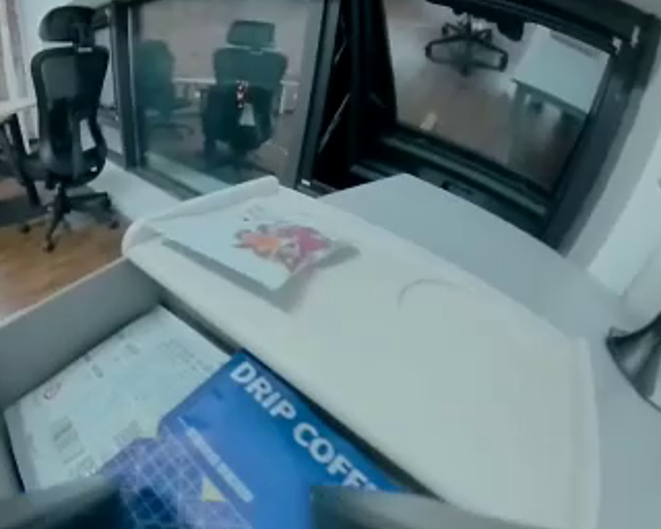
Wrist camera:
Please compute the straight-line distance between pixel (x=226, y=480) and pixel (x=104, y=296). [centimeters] 12.0
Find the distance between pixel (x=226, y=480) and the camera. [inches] 3.6
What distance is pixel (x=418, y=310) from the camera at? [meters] 0.159
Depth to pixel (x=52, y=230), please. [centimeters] 125.8
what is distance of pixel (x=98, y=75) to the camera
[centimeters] 113.7
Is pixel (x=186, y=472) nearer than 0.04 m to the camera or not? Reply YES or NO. NO
